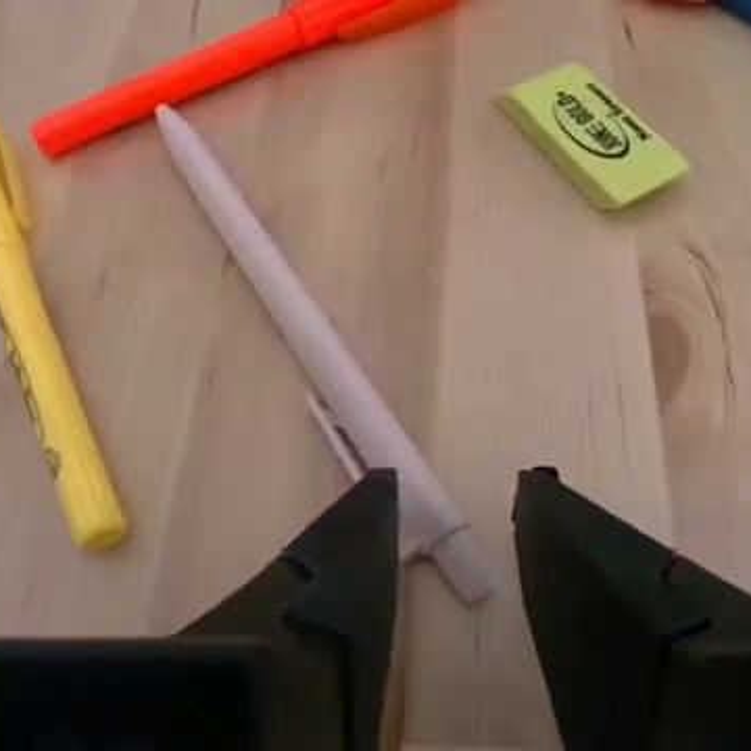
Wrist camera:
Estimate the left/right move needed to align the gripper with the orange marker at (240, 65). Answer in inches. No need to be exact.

left: 2 in

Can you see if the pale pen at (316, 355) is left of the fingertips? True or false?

true

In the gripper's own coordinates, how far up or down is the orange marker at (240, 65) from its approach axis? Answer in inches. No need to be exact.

up: 3 in

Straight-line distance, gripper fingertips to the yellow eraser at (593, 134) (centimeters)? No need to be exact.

9 cm

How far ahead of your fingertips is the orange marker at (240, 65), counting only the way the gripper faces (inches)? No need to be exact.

4 in

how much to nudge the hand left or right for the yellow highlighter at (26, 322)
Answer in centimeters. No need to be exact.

left: 9 cm

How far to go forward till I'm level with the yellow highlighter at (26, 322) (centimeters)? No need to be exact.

4 cm

